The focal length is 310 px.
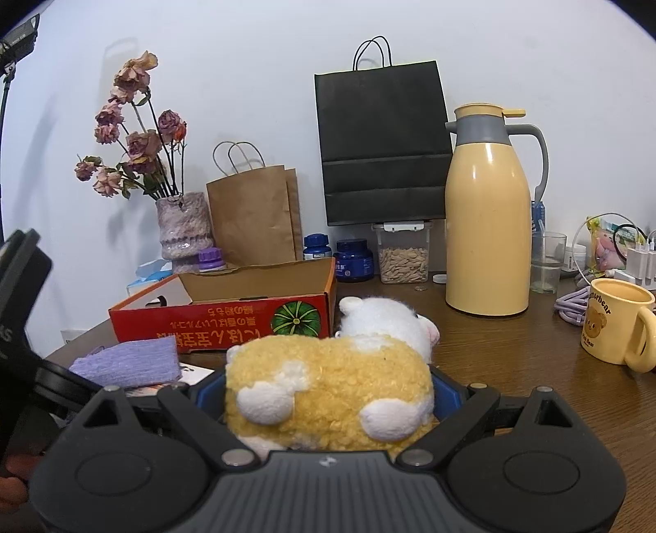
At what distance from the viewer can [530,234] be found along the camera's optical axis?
1.210 feet

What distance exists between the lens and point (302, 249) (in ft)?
2.212

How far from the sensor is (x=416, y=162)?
51.3cm

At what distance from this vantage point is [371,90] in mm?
492

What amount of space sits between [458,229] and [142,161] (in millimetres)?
602

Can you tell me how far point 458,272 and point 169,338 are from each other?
15.79 inches

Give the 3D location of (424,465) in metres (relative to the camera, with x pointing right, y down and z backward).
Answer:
(0.019, 0.035, -0.053)

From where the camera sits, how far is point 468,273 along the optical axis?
402mm

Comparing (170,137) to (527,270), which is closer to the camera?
(527,270)

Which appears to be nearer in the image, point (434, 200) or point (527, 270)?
point (527, 270)

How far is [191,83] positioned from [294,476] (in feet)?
2.955

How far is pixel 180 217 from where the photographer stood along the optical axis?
1.997 ft

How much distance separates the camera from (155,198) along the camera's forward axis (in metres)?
0.620

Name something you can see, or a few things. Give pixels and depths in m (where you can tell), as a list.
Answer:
- plush toy (328,394): 0.094 m
- table (513,340): 0.322 m
- cup (615,324)

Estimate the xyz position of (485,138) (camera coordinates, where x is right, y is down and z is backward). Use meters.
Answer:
(0.219, -0.221, -0.345)

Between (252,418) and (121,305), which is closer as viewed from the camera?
(252,418)

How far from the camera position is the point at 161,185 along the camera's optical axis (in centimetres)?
59.3

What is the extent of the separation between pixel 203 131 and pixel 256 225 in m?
0.318
